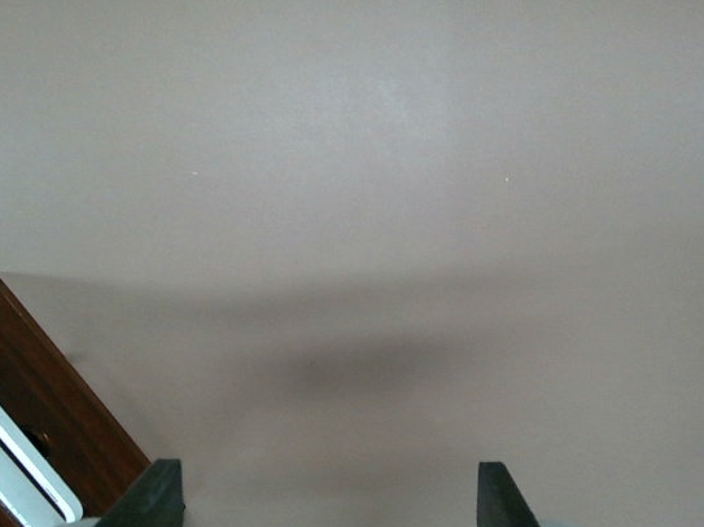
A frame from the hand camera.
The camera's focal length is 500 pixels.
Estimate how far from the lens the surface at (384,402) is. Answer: about 0.593 metres
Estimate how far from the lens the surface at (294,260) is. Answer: about 0.561 metres
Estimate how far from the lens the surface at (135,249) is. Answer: about 0.562 metres
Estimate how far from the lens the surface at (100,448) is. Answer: about 0.551 metres
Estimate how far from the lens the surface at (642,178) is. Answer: about 0.536 metres
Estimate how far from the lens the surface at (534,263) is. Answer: about 0.557 metres
